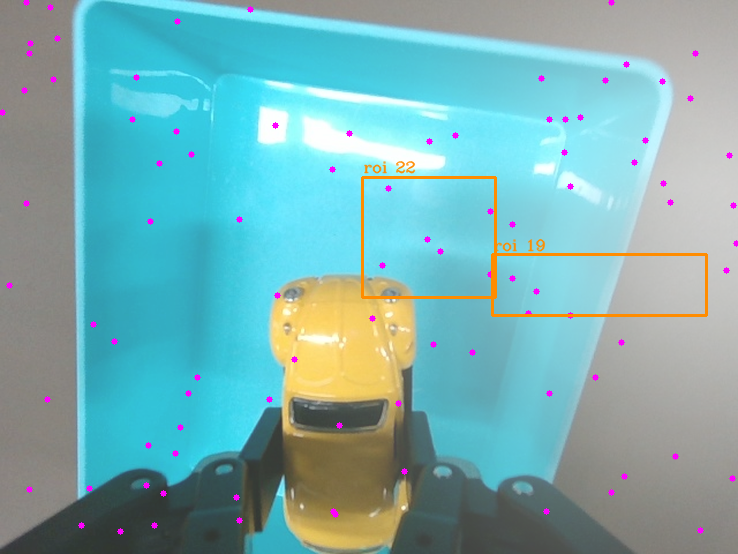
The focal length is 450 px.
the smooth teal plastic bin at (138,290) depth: 10.0 in
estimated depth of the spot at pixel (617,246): 7.0 in
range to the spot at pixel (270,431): 5.6 in
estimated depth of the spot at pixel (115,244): 9.0 in
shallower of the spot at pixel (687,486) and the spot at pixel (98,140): the spot at pixel (98,140)
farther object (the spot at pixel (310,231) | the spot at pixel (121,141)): the spot at pixel (310,231)
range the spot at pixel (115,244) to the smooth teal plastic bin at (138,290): 1.4 in
